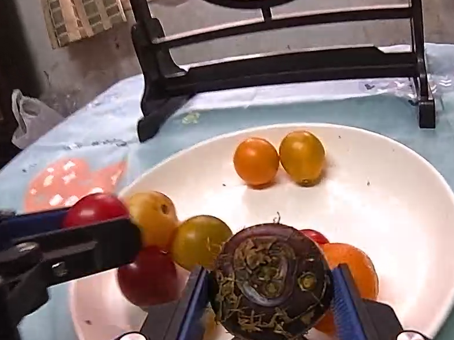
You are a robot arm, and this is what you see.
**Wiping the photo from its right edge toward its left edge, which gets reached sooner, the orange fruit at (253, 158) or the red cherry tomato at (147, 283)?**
the orange fruit

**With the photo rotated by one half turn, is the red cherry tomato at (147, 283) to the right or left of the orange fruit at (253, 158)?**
right

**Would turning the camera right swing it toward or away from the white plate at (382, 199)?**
toward

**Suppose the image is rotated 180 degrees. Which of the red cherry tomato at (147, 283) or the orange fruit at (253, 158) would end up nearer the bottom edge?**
the orange fruit

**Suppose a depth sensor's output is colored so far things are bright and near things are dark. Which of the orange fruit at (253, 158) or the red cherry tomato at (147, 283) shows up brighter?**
the orange fruit

